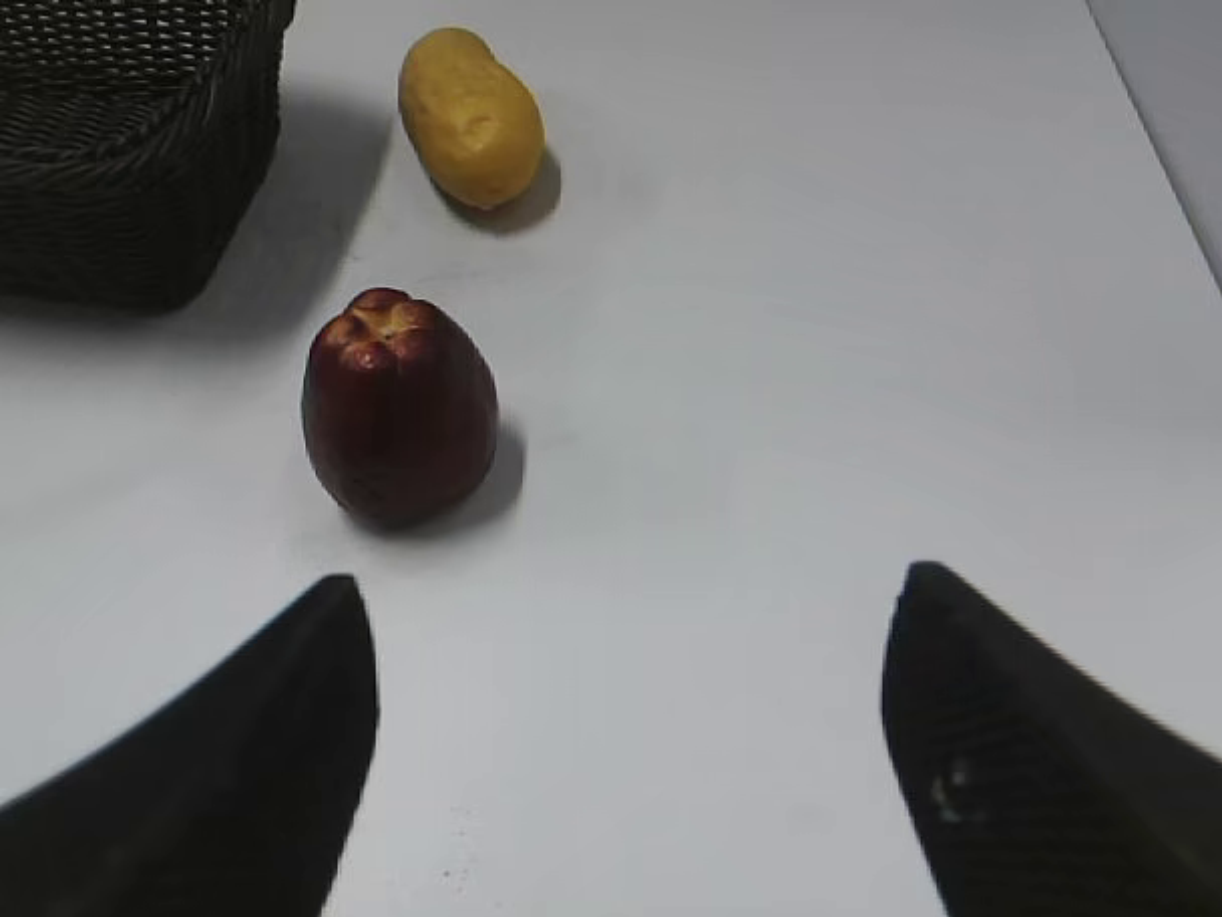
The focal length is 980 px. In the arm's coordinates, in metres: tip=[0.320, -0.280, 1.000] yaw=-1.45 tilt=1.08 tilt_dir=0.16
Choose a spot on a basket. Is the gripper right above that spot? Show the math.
Basket: pixel (123, 149)
Going straight down, the gripper lands: below the image
Error right in the image ≈ -0.182 m
Error up in the image ≈ 0.246 m
Image right, in the arm's axes = (cos(yaw), sin(yaw)) = (cos(-1.45), sin(-1.45)) = (0.121, -0.993)
Image up, in the arm's axes = (-sin(yaw), cos(yaw)) = (0.993, 0.121)
Move = error right × image right + error up × image up = -0.182 × (0.121, -0.993) + 0.246 × (0.993, 0.121) = (0.222, 0.210) m
New position = tip + move = (0.320, -0.280) + (0.222, 0.210) = (0.542, -0.070) m
Length of the move = √(0.222² + 0.210²) = 0.306 m
Lined up (within 0.02 m)? 0.306 ≥ 0.02, so no
